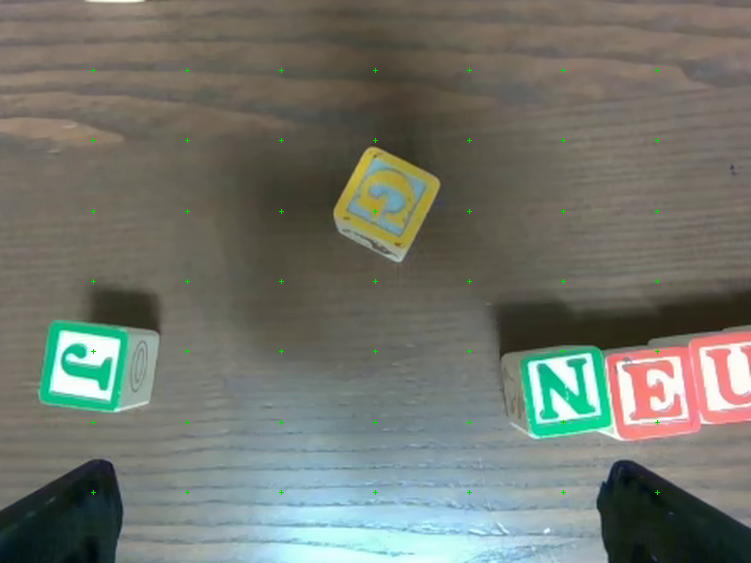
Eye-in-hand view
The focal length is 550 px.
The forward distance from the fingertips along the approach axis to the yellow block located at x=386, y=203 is 122 millimetres.
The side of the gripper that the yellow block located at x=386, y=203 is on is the right.
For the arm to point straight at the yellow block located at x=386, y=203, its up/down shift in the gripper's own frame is 17 millimetres up.
